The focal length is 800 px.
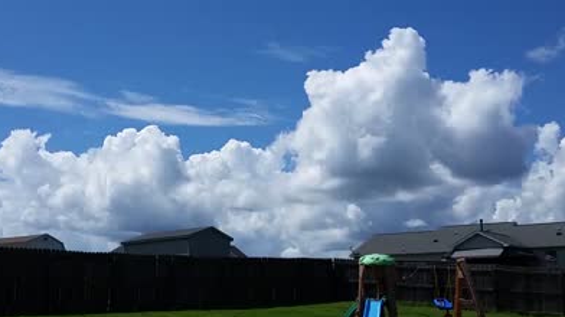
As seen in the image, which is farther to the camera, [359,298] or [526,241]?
[526,241]

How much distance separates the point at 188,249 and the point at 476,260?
2277 cm

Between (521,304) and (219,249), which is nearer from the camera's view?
(521,304)

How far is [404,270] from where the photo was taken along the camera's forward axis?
34218mm

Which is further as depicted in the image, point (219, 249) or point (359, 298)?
point (219, 249)

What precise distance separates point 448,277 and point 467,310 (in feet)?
4.82

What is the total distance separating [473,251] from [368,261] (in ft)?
98.9

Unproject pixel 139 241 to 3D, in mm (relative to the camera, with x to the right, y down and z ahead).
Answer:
(-12266, 7090, 67635)

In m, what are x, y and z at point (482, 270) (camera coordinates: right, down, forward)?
(7.65, 4.28, 31.01)

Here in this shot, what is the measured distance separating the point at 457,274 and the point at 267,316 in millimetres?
6165

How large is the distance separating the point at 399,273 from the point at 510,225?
88.5ft

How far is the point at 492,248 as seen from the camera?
5139cm

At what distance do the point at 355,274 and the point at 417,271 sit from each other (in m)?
3.44

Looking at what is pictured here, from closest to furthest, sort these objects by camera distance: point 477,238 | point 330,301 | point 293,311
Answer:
point 293,311 < point 330,301 < point 477,238

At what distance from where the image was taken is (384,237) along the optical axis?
63983 mm

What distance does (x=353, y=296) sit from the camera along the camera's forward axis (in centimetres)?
3571

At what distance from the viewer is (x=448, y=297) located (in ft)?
104

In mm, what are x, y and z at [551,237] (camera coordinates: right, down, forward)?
(18251, 5334, 55124)

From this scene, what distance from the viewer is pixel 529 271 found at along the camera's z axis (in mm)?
30047

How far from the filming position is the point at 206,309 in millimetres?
29334

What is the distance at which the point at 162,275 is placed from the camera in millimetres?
29530

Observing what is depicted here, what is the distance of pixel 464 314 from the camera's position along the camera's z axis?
28582mm

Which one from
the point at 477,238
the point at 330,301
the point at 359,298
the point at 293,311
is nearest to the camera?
the point at 359,298
